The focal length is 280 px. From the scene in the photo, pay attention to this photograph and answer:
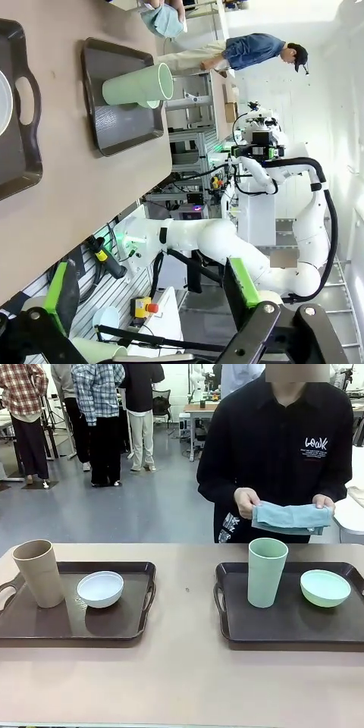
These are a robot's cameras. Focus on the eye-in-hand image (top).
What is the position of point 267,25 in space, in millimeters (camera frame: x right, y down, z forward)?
(1325, -2377, 3583)

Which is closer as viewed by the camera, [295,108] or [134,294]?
[134,294]

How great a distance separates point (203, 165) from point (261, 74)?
3097mm

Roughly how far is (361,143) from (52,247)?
4.152m

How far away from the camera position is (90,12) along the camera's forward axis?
58.3cm

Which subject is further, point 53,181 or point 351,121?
point 351,121

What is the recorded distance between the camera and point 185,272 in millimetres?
2421

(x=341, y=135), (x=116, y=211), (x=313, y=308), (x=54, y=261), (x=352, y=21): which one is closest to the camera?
(x=313, y=308)

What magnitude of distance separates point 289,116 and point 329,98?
82.8cm

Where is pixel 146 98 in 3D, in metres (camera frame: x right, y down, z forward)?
(-0.081, -0.195, 0.617)

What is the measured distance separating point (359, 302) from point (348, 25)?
13.211 ft

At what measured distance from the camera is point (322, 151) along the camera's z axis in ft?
15.226

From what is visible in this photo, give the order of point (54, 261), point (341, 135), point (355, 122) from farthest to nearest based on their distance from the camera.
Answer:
point (341, 135)
point (355, 122)
point (54, 261)

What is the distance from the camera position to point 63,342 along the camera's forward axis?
0.077 meters

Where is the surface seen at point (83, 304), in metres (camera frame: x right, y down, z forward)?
(-0.295, 0.371, 0.740)

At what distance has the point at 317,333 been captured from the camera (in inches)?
3.18

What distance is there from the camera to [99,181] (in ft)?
2.082

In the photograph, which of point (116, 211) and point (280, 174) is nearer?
point (116, 211)

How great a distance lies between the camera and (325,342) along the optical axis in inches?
2.96

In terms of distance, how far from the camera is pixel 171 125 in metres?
3.610

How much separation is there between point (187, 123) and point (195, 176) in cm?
190.0

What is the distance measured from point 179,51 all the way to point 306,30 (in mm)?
2063

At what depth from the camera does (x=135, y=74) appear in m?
0.588
